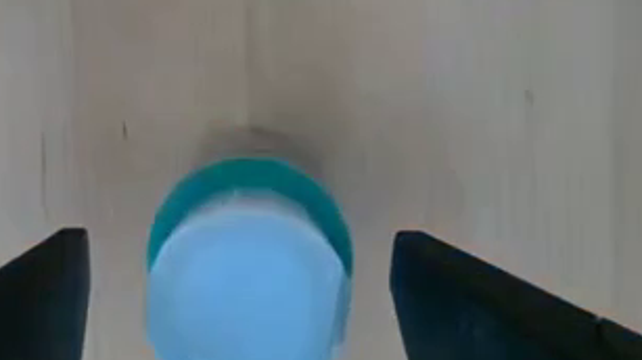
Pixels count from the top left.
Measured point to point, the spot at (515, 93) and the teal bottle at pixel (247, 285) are 0.119 m apart.
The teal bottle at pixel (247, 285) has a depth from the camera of 0.089 m.
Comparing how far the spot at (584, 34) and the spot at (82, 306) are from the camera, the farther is the spot at (584, 34).
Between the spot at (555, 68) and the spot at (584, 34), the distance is 0.011 m.
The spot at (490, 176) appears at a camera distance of 0.189 m.
